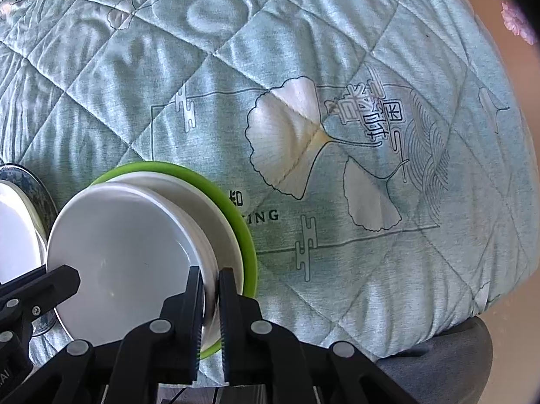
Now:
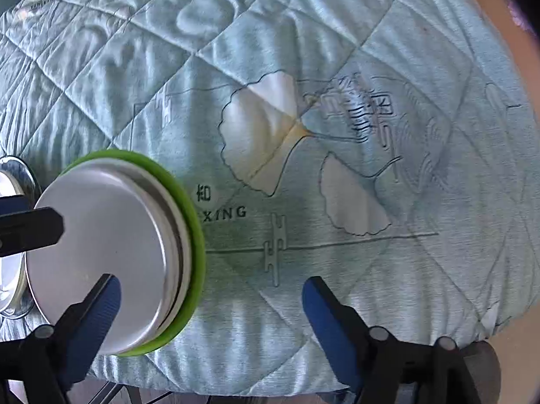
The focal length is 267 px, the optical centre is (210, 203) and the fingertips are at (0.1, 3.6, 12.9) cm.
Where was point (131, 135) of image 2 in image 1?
[151, 139]
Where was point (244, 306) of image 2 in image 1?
[278, 301]
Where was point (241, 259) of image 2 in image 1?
[275, 259]
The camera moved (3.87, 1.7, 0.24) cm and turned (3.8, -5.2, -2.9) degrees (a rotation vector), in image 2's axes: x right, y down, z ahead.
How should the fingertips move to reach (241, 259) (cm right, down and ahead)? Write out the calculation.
In image 1: (275, 259)
Lens distortion: small
Without the rotation = (275, 259) rotated by (-3.8, 5.2, 2.9) degrees = (299, 284)
Disparity in x = 299 - 241 = 58 px
Pixels from centre = 299 - 210 = 89 px
Depth = (focal length × move right - pixels from centre × move ahead) / disparity = (267 × 3.87 - 89 × 0.24) / 58 = (1033.29 - 21.36) / 58 = 1011.93 / 58 = 17.4 cm
Right of the camera = (x - centre x) × depth / focal length = (241 - 210) × 17.4 / 267 = 2.0 cm
Down from the camera = (y - centre y) × depth / focal length = (259 - 203) × 17.4 / 267 = 3.6 cm
From the fingertips = (right, down, depth) - fingertips = (2.0, 3.6, 17.4) - (0.1, 3.6, 12.9) = (1.9, 0.0, 4.5) cm
Is that point where the fingertips would close? no
